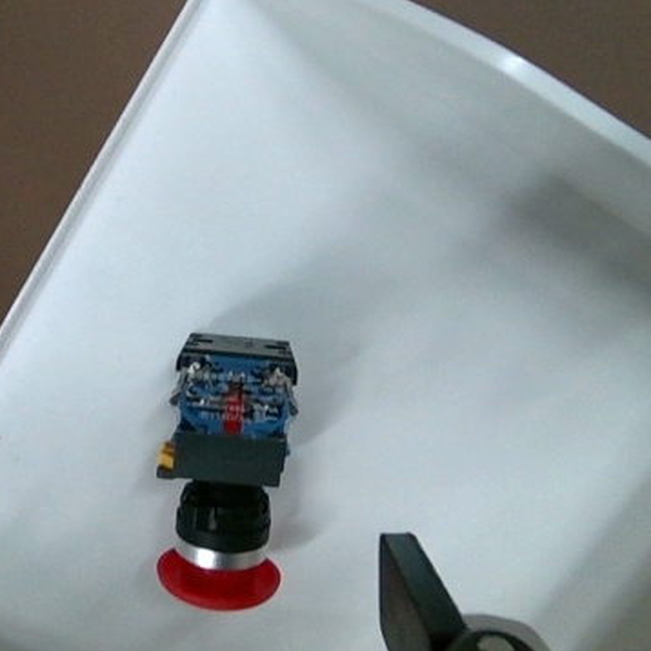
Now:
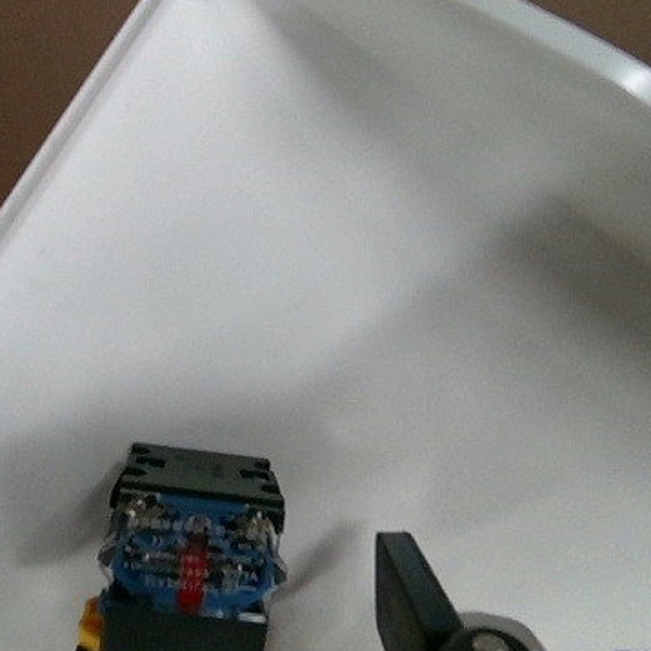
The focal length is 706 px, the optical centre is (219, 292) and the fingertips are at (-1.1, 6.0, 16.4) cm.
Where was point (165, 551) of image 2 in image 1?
[214, 394]
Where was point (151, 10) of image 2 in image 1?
[189, 23]
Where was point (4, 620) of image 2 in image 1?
[109, 449]
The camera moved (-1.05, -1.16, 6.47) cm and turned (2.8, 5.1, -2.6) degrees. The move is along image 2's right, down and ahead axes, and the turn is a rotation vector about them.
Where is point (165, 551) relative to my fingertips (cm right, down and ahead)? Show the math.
In image 1: (214, 394)
Lens distortion: small
With the camera's turn undone = (214, 394) rotated by (-2.8, -5.1, 2.6) degrees = (145, 428)
Disparity in y = 428 - 551 = -123 px
Pixels from centre = 428 - 292 = 136 px
Depth = (focal length * move down - pixels from centre * move ahead) / disparity = (706 * (-1.16) - 136 * 6.47) / (-123) = (-818.96 - 879.92) / (-123) = -1698.88 / (-123) = 13.8 cm
Right of the camera = (x - centre x) * depth / focal length = (165 - 219) * 13.8 / 706 = -1.1 cm
Down from the camera = (y - centre y) * depth / focal length = (551 - 292) * 13.8 / 706 = 5.1 cm
Offset = (right, down, depth) - fingertips = (-1.1, 5.1, 13.8) - (-1.1, 6.0, 16.4) = (0.0, -0.9, -2.6) cm
Between the fingers? maybe
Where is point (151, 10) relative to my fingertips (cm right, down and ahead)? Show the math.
In image 1: (189, 23)
Lens distortion: small
With the camera's turn undone = (189, 23) rotated by (-2.8, -5.1, 2.6) degrees = (138, 58)
Disparity in y = 58 - 10 = 48 px
Pixels from centre = 58 - 292 = -234 px
Depth = (focal length * move down - pixels from centre * move ahead) / disparity = (706 * (-1.16) - (-234) * 6.47) / 48 = (-818.96 - (-1513.98)) / 48 = 695.02 / 48 = 14.5 cm
Right of the camera = (x - centre x) * depth / focal length = (151 - 219) * 14.5 / 706 = -1.4 cm
Down from the camera = (y - centre y) * depth / focal length = (10 - 292) * 14.5 / 706 = -5.8 cm
Offset = (right, down, depth) - fingertips = (-1.4, -5.8, 14.5) - (-1.1, 6.0, 16.4) = (-0.3, -11.8, -1.9) cm
Between the fingers? no
